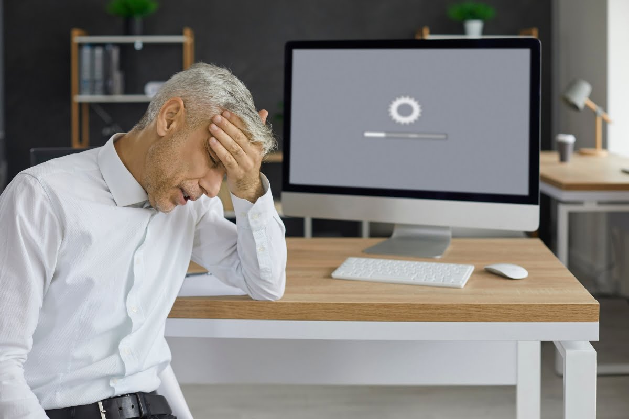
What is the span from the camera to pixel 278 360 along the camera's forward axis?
1.58 meters

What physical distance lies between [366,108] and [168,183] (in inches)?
26.1

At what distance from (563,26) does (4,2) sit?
159 inches

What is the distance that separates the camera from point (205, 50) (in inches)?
199

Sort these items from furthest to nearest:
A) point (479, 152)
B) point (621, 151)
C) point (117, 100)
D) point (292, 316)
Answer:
point (117, 100) → point (621, 151) → point (479, 152) → point (292, 316)

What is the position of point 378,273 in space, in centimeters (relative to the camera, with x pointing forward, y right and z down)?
(137, 13, 13)

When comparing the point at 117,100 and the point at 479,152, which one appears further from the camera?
the point at 117,100

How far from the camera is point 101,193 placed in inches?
41.8

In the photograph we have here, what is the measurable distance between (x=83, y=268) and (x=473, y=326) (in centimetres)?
65

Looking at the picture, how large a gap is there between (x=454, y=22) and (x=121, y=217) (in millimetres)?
4338

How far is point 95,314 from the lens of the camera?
1050 millimetres

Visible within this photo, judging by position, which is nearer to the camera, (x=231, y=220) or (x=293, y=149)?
(x=293, y=149)

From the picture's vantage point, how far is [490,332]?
3.90ft

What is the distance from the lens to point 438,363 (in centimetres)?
159

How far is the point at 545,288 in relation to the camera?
4.20 ft

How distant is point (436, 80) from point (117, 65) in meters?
3.68

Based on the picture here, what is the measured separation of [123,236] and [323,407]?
1.53 meters

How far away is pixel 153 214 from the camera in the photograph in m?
1.13

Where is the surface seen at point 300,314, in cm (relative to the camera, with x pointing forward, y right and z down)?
(121, -2, 19)

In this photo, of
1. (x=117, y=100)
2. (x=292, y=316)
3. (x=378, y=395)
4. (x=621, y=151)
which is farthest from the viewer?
(x=117, y=100)

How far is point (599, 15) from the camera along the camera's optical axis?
13.7ft

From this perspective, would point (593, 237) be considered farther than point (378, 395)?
Yes

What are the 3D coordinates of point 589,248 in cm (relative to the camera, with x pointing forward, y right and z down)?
(438, 176, 25)
